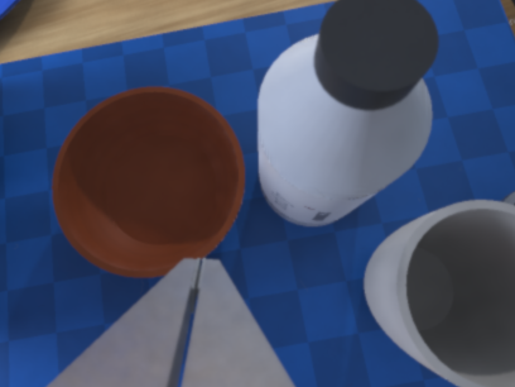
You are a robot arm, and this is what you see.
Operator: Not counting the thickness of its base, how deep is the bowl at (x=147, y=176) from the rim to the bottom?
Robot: 0.032 m
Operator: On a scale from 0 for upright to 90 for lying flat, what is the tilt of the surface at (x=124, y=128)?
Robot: 36°
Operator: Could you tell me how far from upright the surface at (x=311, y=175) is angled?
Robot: 29°
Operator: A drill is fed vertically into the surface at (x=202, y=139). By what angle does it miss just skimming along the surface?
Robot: 45°
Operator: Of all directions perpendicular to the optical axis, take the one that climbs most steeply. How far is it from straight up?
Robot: 79°
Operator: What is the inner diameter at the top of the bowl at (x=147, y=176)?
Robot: 0.098 m
